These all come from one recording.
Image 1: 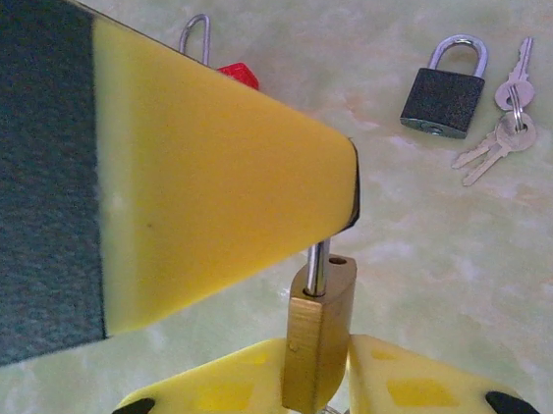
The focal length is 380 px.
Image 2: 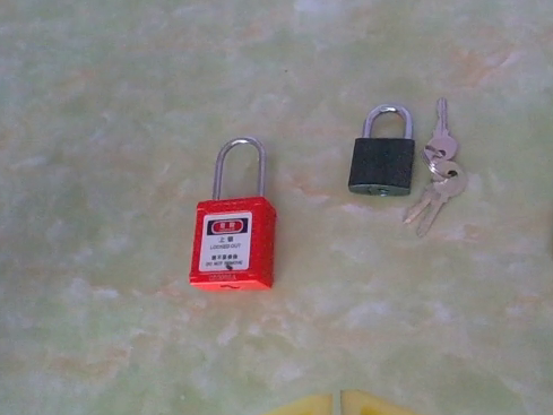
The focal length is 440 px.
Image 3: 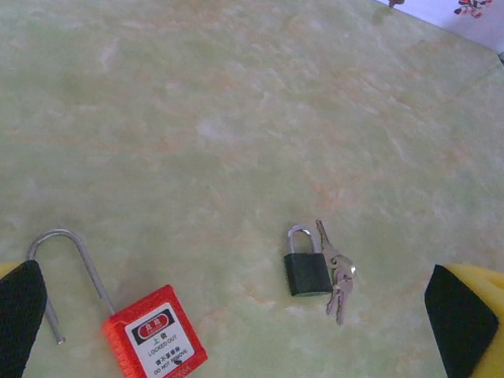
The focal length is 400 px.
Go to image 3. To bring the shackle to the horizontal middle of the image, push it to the right.
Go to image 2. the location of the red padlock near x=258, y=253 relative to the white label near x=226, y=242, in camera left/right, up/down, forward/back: 1.7 cm right, 0.6 cm down and 0.5 cm back
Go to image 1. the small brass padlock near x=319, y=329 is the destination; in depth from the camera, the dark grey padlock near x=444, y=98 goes closer
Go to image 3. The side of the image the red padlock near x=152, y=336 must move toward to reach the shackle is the left.
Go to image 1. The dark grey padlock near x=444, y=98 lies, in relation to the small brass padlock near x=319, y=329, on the right side of it in the image.
